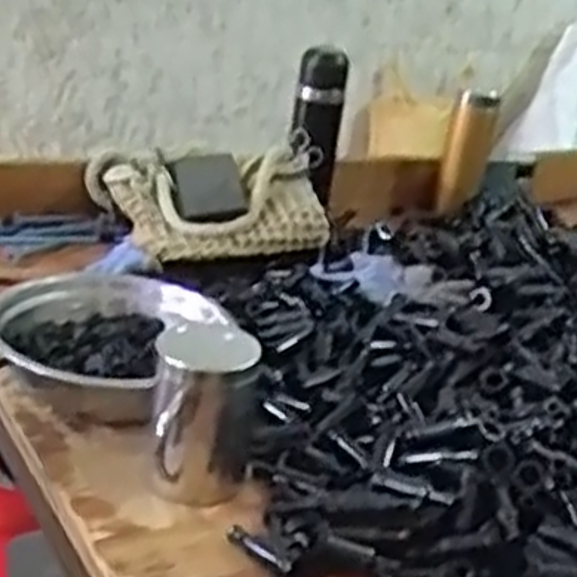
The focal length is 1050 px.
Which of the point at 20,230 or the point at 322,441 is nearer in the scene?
the point at 322,441

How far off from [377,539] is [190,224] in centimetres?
52.5

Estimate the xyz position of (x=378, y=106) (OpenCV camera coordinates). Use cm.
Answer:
(24.9, -50.1, 293.1)

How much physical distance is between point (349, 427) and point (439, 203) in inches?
25.21

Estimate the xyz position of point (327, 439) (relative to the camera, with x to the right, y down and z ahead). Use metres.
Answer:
(0.032, 0.124, 0.862)

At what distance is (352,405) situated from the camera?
90.2 cm

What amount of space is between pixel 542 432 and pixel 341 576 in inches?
8.11

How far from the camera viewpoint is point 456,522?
2.481ft

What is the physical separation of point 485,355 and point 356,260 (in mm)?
260

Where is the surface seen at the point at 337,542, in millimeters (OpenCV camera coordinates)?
(35, 180, 742)

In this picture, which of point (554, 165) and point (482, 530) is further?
point (554, 165)

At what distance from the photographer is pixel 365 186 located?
4.815 feet

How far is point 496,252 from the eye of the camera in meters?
1.144

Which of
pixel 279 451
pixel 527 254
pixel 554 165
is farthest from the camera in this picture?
pixel 554 165

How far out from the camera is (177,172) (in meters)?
1.263

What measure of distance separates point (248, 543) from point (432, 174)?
850 millimetres

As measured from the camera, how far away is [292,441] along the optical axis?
869mm

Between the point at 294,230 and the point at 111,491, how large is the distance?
0.461 meters

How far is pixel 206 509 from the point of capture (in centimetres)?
78.7

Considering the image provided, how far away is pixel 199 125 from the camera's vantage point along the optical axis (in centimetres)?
269.8

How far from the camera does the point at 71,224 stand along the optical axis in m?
1.239

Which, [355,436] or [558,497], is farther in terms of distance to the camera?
[355,436]

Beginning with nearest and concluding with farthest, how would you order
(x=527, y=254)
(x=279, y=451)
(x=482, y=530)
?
(x=482, y=530)
(x=279, y=451)
(x=527, y=254)
